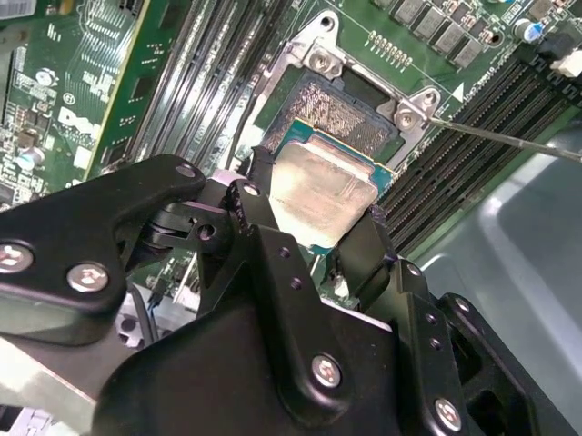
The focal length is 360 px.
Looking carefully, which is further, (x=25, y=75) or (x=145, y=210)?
(x=25, y=75)

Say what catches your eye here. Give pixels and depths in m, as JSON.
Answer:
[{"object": "thin metal lever rod", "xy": [509, 140], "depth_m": 0.119}, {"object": "cpu", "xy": [323, 190], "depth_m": 0.141}]

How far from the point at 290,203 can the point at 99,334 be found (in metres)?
0.096

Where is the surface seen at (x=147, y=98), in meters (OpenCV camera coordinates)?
(-0.061, -0.051, 0.154)

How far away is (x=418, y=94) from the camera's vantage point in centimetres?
15.8

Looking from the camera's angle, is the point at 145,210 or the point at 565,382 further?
the point at 565,382

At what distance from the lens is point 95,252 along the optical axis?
0.065 metres

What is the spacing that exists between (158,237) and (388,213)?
0.439 feet

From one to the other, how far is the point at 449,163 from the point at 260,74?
0.099 metres

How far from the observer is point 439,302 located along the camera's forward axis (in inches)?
4.48

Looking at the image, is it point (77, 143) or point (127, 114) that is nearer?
point (127, 114)

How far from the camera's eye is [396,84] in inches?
6.17

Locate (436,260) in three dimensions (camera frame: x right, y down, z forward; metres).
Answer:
(0.084, 0.025, 0.204)

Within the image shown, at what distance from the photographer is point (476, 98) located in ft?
0.525

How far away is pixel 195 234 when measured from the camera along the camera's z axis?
102 mm

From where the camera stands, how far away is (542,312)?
14.1 cm

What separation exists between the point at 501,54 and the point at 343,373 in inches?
5.94

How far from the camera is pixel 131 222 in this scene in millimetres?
81
